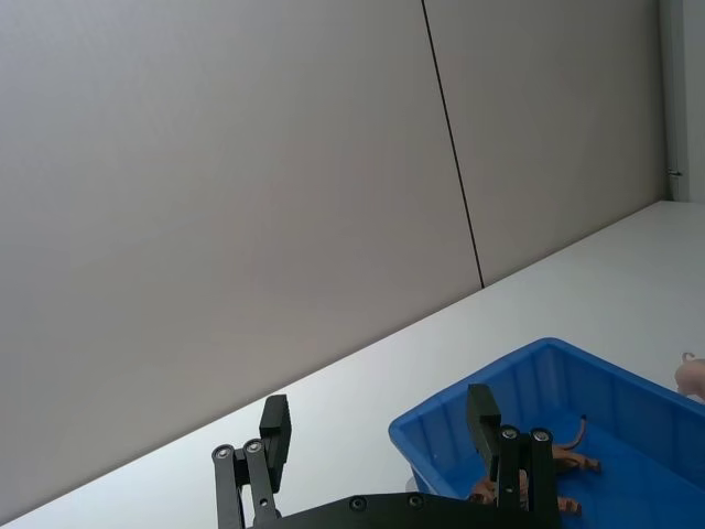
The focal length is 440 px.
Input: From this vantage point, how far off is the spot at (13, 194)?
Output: 42.2 centimetres
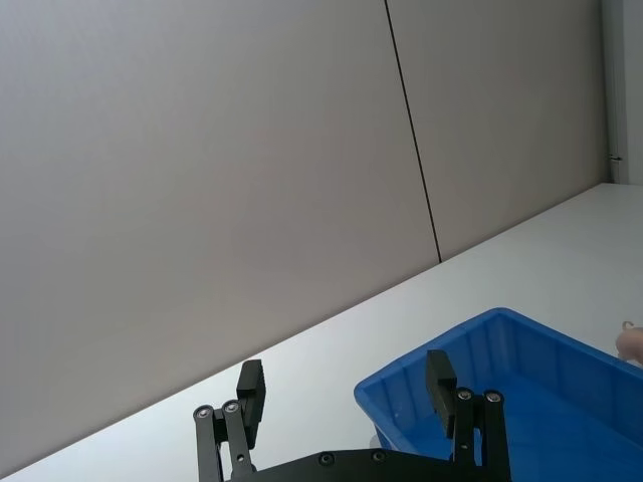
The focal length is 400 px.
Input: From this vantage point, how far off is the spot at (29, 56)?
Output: 41.2 centimetres
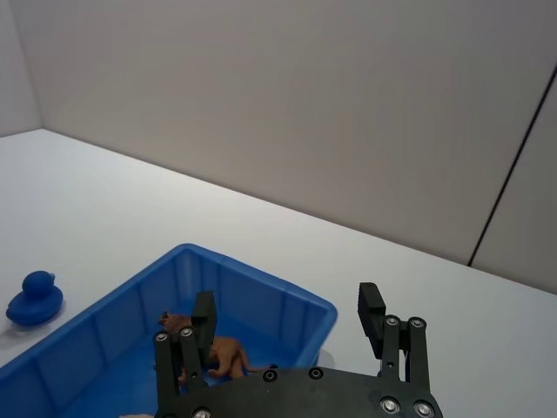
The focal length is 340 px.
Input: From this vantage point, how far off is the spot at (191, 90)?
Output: 58.6 centimetres
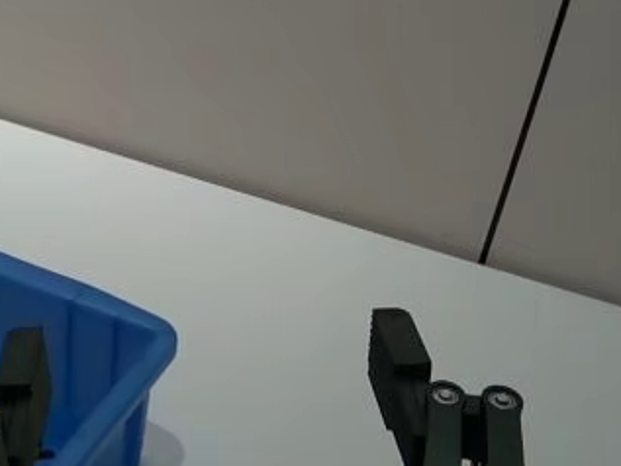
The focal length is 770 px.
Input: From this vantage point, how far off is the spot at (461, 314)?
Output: 50.9 centimetres
